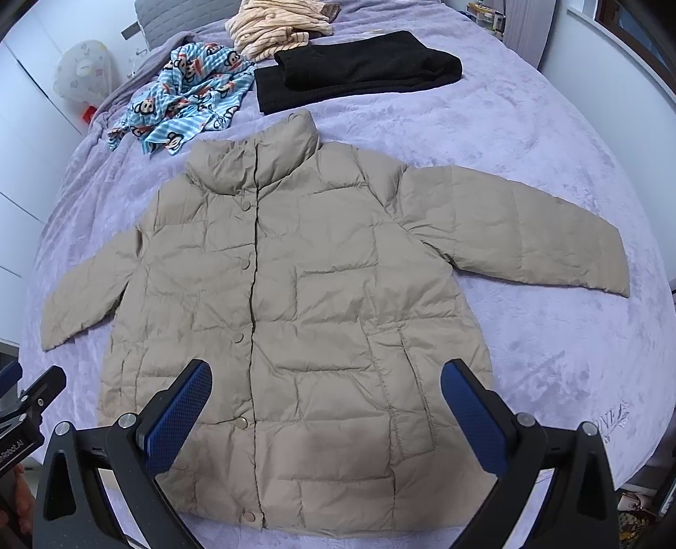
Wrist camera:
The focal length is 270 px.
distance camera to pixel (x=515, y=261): 12 inches
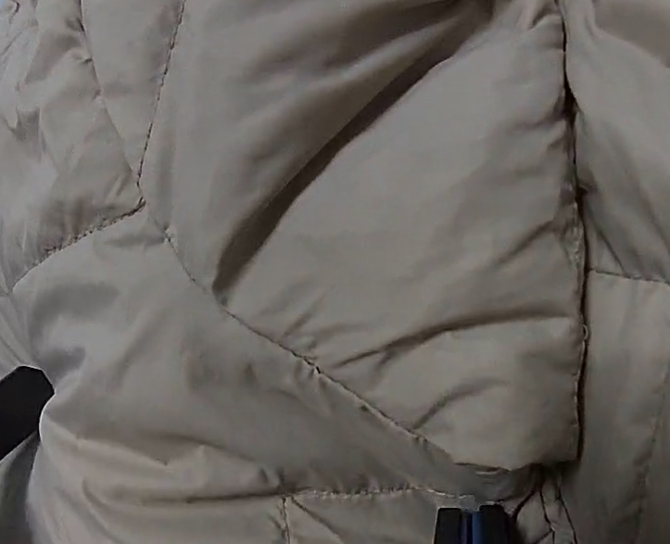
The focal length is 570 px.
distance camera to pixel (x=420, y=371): 4 inches
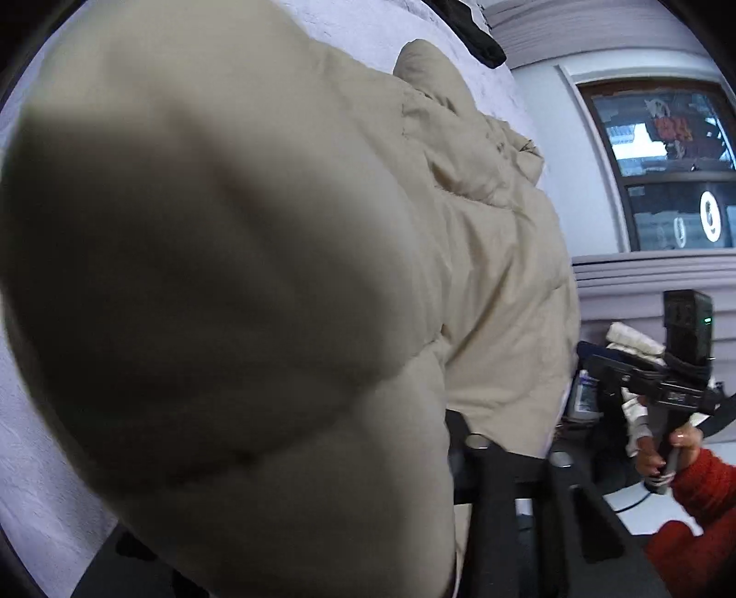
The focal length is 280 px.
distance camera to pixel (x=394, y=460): 2 inches
